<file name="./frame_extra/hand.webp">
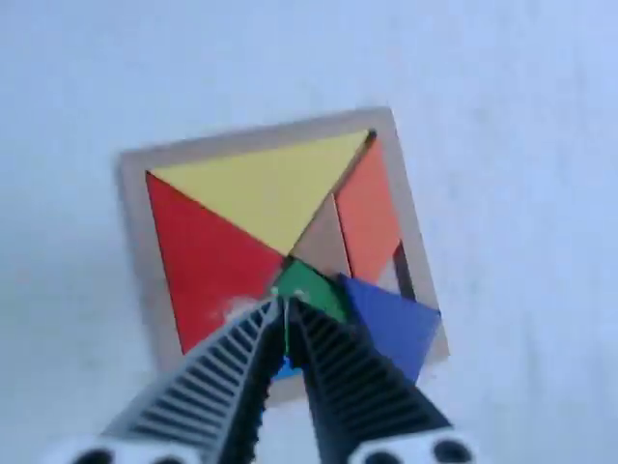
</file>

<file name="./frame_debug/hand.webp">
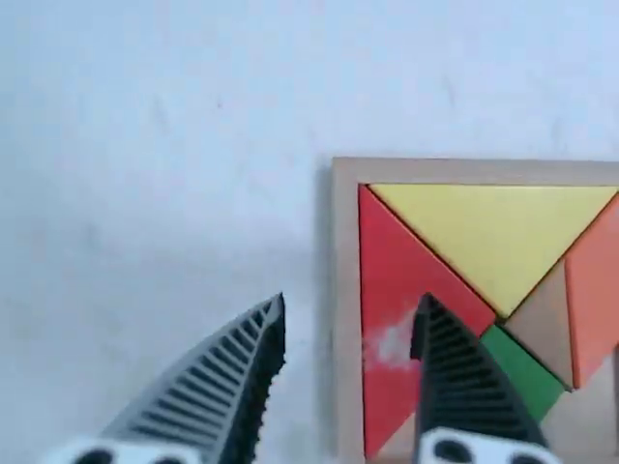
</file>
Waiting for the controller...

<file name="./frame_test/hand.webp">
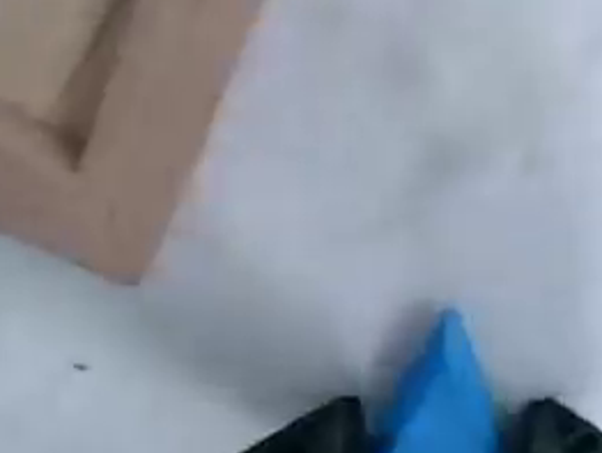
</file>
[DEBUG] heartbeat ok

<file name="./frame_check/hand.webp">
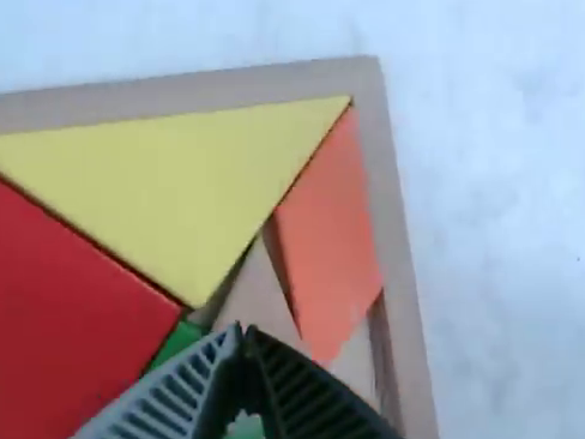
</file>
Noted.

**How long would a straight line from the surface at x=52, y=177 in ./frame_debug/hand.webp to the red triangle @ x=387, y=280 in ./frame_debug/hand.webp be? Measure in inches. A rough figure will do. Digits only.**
5

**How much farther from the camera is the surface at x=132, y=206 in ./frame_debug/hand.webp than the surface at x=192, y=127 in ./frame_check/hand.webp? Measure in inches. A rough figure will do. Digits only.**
1

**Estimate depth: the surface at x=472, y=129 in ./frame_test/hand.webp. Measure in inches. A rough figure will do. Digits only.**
4

